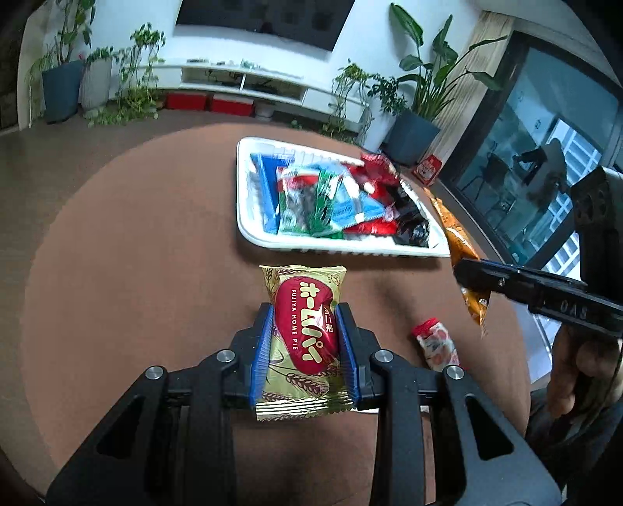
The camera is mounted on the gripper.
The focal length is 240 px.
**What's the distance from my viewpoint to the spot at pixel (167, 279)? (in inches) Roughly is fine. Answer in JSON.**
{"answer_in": 6}

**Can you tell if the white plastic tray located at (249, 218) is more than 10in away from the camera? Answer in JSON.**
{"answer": false}

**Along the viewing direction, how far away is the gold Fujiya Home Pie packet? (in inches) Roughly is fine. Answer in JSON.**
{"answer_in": 4}

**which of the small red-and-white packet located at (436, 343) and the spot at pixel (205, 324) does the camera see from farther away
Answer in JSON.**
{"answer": "small red-and-white packet located at (436, 343)"}

